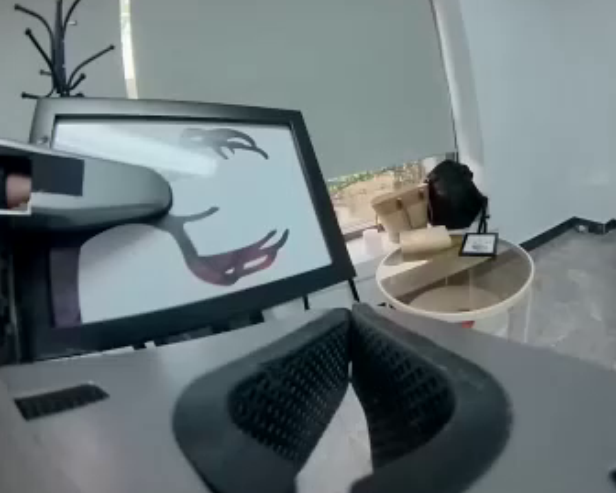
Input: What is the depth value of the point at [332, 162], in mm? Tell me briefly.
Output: In this image, the depth of the point at [332, 162] is roughly 1470 mm.
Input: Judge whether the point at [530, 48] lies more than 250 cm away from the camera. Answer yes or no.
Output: no
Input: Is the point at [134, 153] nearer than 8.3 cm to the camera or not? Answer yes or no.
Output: no
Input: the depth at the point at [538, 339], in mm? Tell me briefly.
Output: The point at [538, 339] appears at a camera distance of 1081 mm.
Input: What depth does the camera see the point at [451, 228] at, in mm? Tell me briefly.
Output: The point at [451, 228] is at a depth of 1475 mm.
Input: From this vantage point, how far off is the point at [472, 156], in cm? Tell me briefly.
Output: Seen from the camera, the point at [472, 156] lies at a depth of 148.7 cm.
